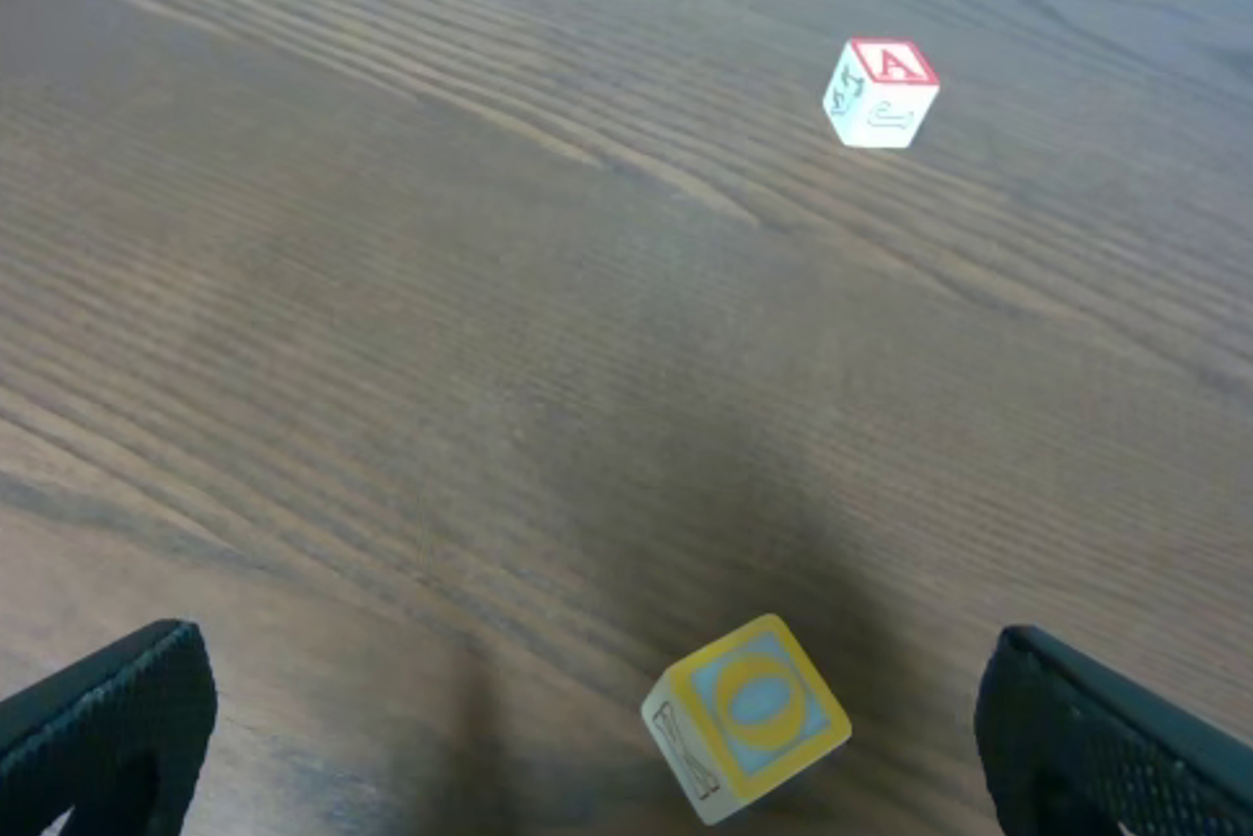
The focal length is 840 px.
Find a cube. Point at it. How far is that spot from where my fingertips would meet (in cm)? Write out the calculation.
Where the fingertips would meet: at (580, 672), depth ~ 9.5 cm
Cube: at (741, 710), depth ~ 17.0 cm
Ahead = object depth - fingertip depth = 17.0 - 9.5 = 7.5 cm
Right of the fingertips ~ 3.2 cm
Down from the fingertips ~ 3.5 cm
Total distance = sqrt(ahead**2 + right**2 + down**2) = sqrt(7.5**2 + 3.2**2 + 3.5**2) = 8.9 cm
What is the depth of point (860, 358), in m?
0.273
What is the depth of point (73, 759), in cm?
7.2
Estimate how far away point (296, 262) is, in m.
0.264
